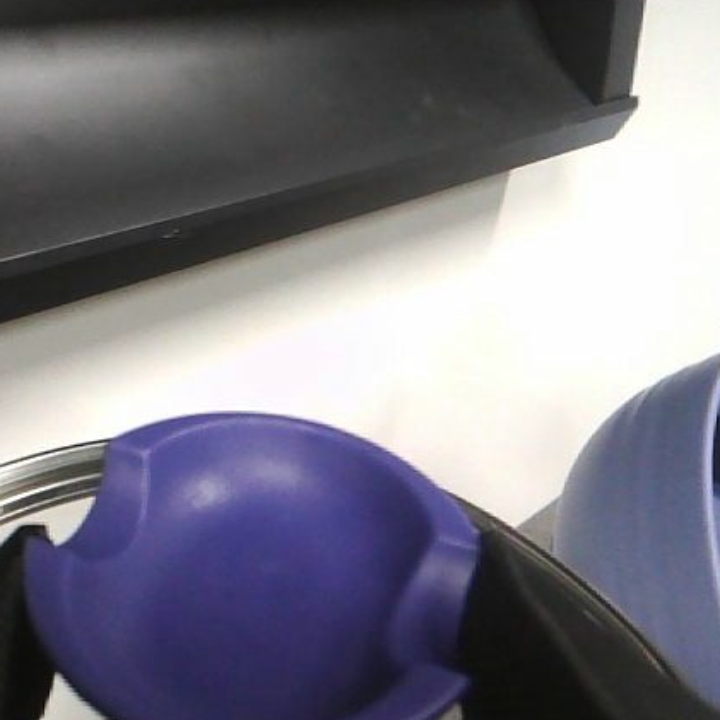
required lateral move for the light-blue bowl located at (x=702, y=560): Right
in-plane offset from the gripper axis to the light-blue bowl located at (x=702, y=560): Right: 0.11 m / down: 0.05 m
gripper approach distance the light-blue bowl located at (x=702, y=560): 0.08 m
